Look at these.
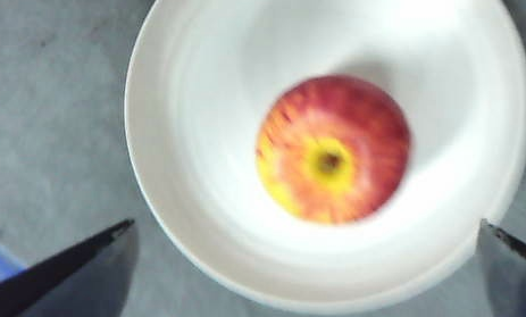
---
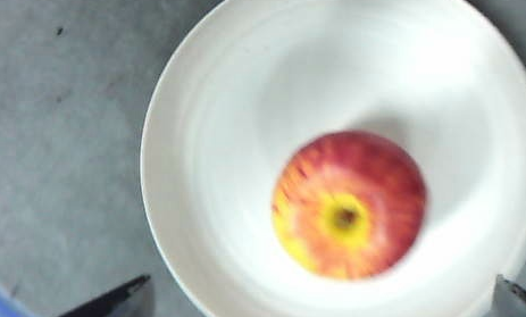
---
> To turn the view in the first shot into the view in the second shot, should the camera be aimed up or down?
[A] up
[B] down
A
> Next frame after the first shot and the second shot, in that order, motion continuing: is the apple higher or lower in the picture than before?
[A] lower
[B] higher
A
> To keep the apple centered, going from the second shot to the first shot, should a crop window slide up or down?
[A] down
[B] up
B
